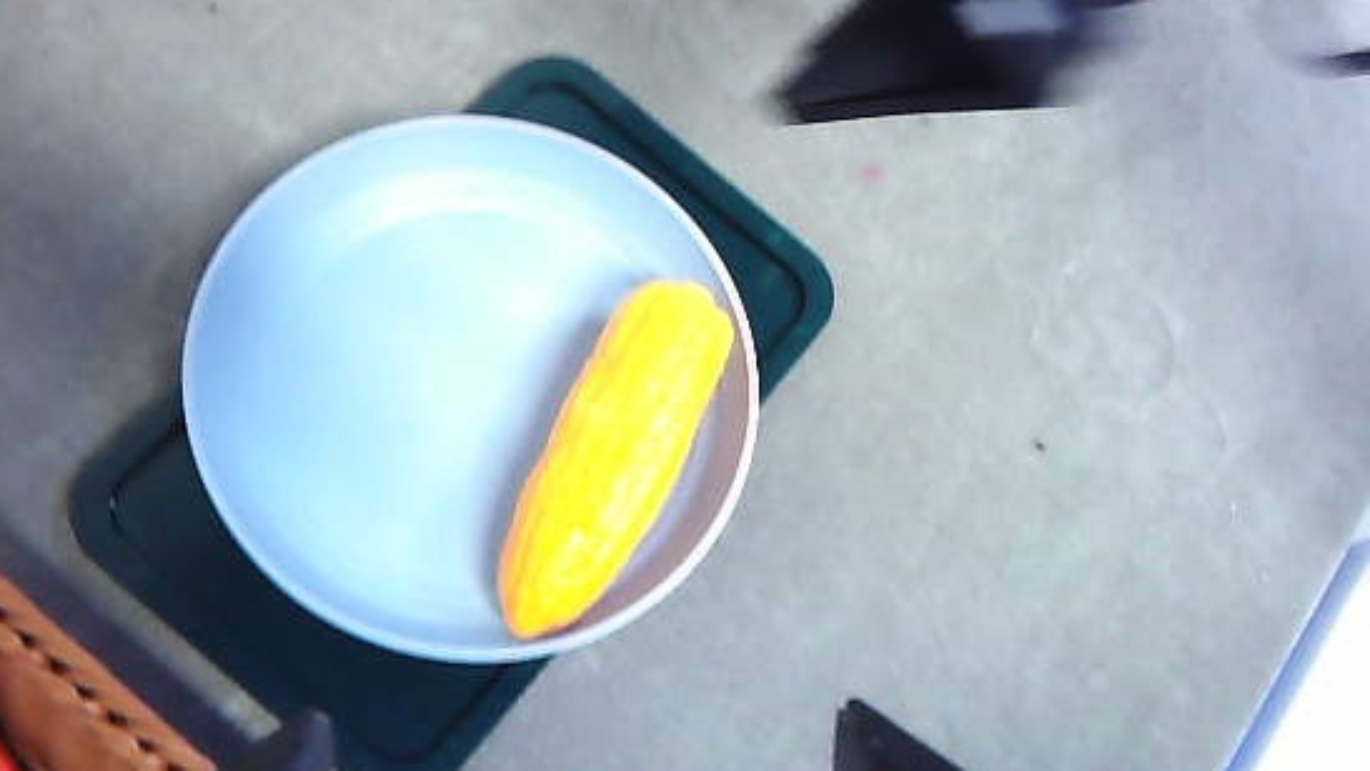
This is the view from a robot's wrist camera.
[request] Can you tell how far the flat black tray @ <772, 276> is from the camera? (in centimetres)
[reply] 46.5 centimetres
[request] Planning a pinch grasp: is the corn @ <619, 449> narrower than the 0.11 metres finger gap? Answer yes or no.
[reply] yes
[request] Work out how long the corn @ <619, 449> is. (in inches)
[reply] 5.6 inches
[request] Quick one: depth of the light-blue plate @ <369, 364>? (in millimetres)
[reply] 428 millimetres
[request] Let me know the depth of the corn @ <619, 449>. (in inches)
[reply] 15.5 inches
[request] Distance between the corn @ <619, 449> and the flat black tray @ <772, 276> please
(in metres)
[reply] 0.120 metres
